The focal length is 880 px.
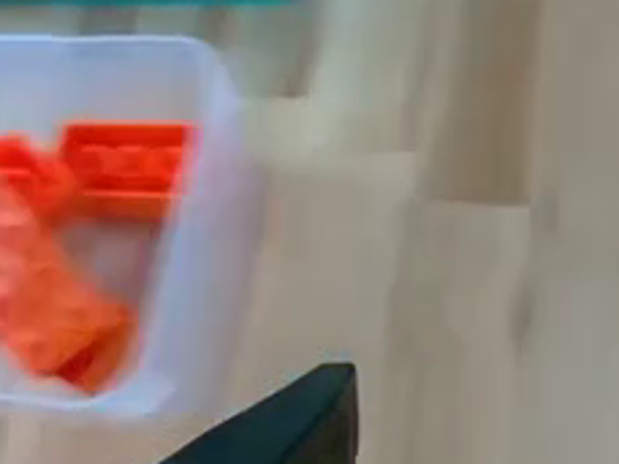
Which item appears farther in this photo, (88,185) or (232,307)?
(88,185)

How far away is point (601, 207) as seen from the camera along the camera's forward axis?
303mm

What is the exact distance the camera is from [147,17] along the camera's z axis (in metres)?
0.404

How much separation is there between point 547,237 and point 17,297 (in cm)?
17.3

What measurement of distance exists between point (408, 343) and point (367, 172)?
0.234ft

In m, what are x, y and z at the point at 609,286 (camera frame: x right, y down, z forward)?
(0.103, 0.019, 0.290)

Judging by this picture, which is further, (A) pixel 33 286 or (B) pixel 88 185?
(B) pixel 88 185

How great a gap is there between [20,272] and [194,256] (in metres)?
0.054

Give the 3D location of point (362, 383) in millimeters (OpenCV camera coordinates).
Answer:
(19, 52, 303)

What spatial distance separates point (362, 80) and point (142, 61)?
8.5 cm

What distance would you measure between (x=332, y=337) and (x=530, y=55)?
0.135 metres

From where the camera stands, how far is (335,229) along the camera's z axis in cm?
33.3

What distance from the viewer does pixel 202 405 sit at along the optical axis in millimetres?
311

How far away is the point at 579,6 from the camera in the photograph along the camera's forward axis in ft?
1.121

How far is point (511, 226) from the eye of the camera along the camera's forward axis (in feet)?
1.018

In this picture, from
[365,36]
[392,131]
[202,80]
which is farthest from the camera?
[365,36]

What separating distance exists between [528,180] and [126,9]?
198 mm

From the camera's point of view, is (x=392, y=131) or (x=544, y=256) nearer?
(x=544, y=256)

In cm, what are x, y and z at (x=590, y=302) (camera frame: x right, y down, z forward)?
(9.6, 2.4, 28.9)

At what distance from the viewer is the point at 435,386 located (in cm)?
29.4

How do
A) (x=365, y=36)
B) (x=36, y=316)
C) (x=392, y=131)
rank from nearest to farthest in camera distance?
1. (x=36, y=316)
2. (x=392, y=131)
3. (x=365, y=36)

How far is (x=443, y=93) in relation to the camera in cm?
34.4

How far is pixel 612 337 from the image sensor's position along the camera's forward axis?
11.09 inches
